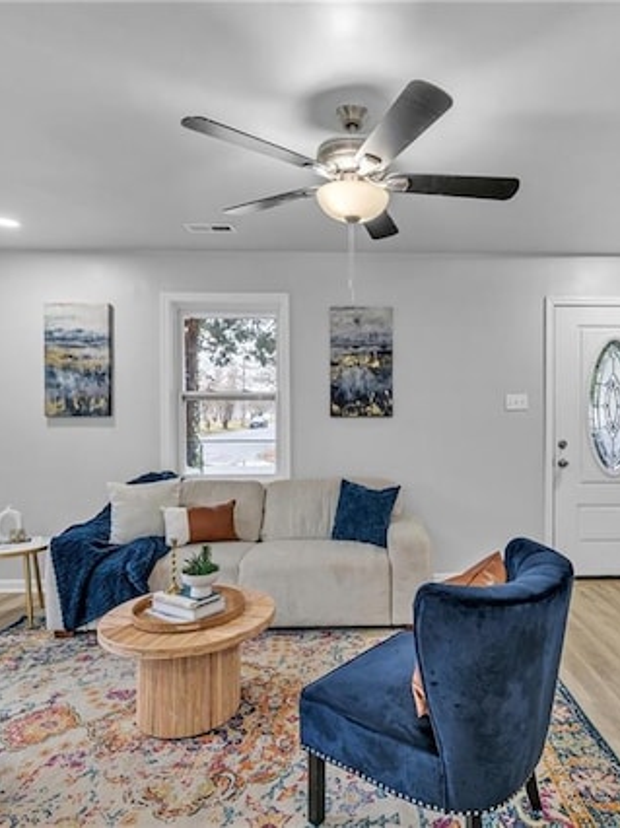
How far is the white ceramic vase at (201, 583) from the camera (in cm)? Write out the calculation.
Endpoints: (180, 577), (218, 577)
Physical size ~ 16.2 cm
Size in the image = 218 - 180 = 38 px
Focal length ~ 560 px
Distance = focal length * physical size / size in the image = 560 * 16.2 / 38 = 238.7 cm
